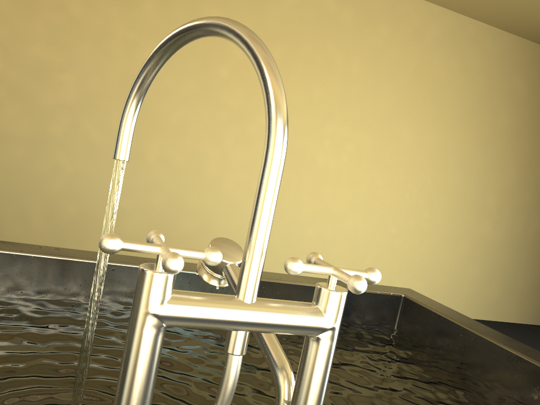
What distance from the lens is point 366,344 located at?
1.44m

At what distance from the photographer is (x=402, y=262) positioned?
4.59m

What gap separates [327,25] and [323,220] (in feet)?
5.07

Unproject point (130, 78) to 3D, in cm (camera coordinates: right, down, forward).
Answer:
(-96, -85, 354)

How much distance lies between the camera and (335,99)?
4125mm

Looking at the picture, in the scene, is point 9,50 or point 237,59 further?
point 237,59

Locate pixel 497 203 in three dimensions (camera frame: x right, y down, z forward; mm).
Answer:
(2160, 8, 4897)

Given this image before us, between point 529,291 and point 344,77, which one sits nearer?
point 344,77

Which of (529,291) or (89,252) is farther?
(529,291)

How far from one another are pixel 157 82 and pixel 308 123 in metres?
1.20

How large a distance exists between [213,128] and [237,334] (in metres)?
3.44

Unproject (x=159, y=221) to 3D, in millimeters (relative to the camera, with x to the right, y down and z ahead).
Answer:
(-803, 138, 3755)

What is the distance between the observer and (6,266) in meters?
1.23

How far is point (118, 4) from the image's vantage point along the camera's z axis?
3443 millimetres

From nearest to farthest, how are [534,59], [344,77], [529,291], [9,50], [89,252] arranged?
[89,252] → [9,50] → [344,77] → [534,59] → [529,291]

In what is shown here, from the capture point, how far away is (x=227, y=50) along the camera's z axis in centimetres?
375

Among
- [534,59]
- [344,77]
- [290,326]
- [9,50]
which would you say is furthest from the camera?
[534,59]

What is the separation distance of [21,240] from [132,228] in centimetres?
72

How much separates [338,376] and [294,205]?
2979mm

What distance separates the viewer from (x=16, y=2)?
3230mm

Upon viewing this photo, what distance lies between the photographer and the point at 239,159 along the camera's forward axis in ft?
12.8

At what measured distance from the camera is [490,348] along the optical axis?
1.32m

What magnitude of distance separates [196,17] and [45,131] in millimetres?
1306
